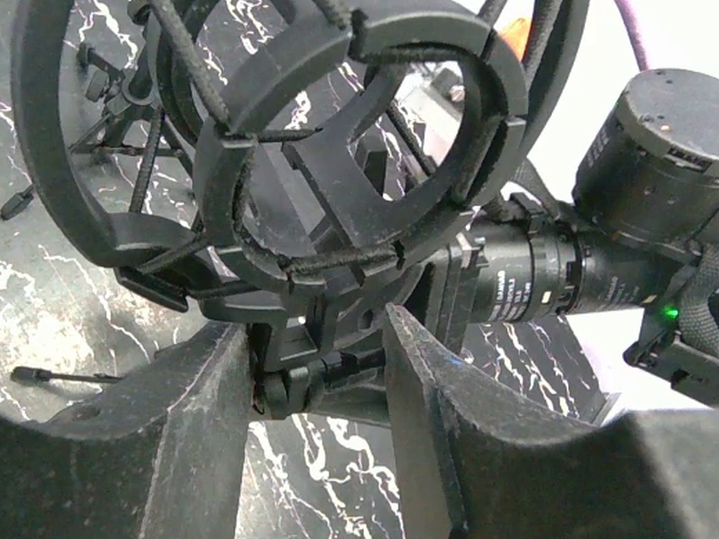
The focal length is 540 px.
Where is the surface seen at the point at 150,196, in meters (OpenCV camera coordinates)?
(-0.176, -0.061, 0.443)

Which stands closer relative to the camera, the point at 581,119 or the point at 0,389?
the point at 0,389

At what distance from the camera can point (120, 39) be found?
46.2 cm

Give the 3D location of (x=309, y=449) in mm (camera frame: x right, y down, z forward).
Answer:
(-44, 156, 474)

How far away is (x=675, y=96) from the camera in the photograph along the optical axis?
214mm

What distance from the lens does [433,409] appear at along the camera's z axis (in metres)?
0.08

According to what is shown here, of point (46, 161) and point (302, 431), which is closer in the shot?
point (46, 161)

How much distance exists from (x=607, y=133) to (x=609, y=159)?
1.1 centimetres

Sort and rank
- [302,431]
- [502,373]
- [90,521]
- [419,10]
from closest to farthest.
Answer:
[90,521] < [419,10] < [302,431] < [502,373]

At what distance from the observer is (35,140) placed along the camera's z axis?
0.08 m

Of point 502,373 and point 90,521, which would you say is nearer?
point 90,521

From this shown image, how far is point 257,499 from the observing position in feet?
0.22

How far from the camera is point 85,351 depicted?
15.10 inches

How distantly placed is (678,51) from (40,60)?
67.6cm

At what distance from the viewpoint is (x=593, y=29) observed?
628mm

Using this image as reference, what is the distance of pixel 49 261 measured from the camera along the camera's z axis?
0.38 m

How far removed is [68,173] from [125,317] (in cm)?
35.0

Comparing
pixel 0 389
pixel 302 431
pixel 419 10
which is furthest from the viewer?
pixel 302 431

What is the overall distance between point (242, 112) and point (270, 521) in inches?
2.34

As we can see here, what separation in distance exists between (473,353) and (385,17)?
588mm

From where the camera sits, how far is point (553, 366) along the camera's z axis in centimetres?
71.9

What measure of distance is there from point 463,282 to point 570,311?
0.256 feet

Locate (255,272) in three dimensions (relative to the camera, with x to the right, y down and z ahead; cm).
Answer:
(-2.1, 0.1, 10.6)
